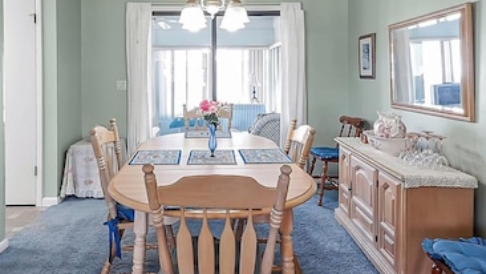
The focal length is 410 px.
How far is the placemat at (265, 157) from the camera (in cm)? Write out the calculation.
Edges: (240, 156), (288, 156)
Physical size ≈ 30.5 cm
Size in pixels = 288 − 240 = 48 px
Depth = focal length × physical size ÷ size in pixels = 410 × 30.5 ÷ 48 = 260.5 cm
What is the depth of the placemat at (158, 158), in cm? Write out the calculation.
Edges: (131, 157), (180, 157)
Physical size ≈ 31.6 cm
Size in pixels = 180 − 131 = 49 px
Depth = focal length × physical size ÷ size in pixels = 410 × 31.6 ÷ 49 = 264.4 cm
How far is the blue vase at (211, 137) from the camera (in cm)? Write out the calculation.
Edges: (212, 122), (212, 157)
Physical size ≈ 22.7 cm
Size in pixels = 157 − 122 = 35 px
Depth = focal length × physical size ÷ size in pixels = 410 × 22.7 ÷ 35 = 265.9 cm
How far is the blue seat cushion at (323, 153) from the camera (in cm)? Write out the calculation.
Edges: (310, 152), (339, 152)
Physical size ≈ 30.2 cm
Size in pixels = 339 − 310 = 29 px
Depth = focal length × physical size ÷ size in pixels = 410 × 30.2 ÷ 29 = 427.0 cm
